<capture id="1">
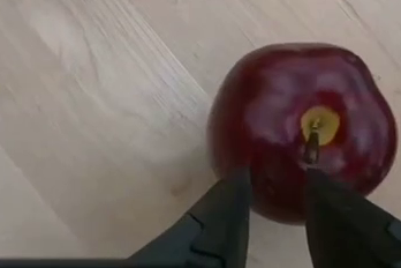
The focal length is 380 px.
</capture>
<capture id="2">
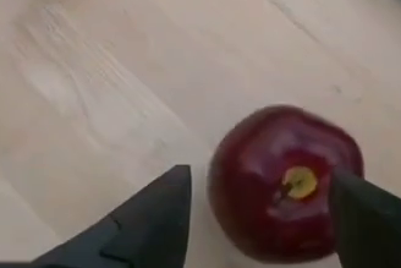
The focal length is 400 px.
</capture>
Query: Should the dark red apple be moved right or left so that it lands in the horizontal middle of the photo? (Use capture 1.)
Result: left
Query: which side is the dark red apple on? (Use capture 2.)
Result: right
